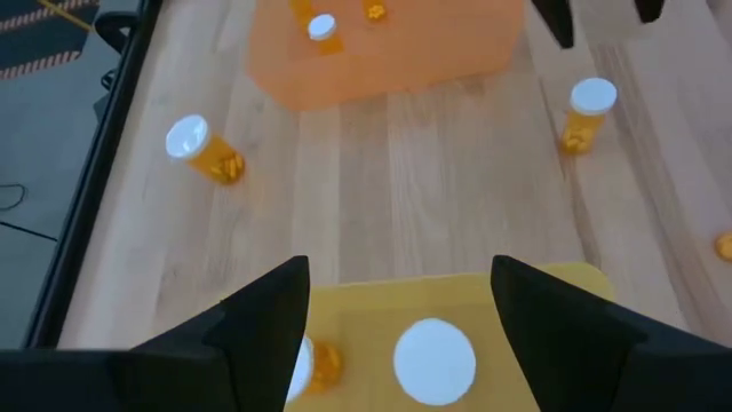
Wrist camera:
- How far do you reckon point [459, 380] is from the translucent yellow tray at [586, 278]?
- 3.5 inches
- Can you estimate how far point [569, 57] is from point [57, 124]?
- 99.4 inches
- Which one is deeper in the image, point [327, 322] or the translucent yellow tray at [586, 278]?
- point [327, 322]
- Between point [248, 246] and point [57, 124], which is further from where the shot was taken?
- point [57, 124]
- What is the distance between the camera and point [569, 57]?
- 12.9 inches
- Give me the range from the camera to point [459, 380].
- 7.7 inches
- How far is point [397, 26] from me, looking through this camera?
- 15.7 inches
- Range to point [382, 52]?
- 12.4 inches
